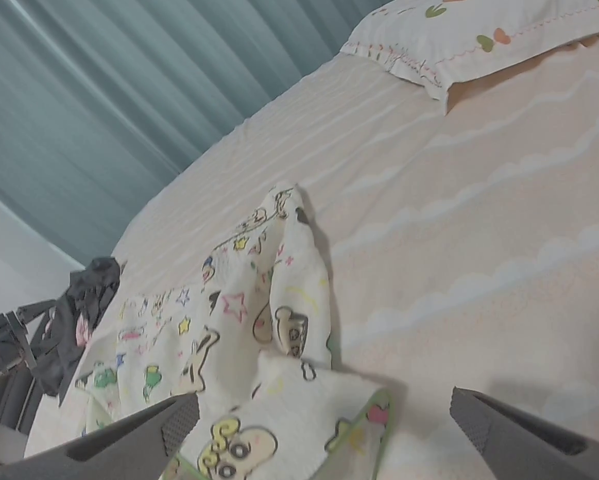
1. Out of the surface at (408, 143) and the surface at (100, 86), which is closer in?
the surface at (408, 143)
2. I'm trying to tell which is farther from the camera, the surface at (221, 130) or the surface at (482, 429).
the surface at (221, 130)
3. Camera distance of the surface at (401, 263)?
0.177 meters
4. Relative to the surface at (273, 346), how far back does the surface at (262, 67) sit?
1.074 meters
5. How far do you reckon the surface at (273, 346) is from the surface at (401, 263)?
0.110 meters
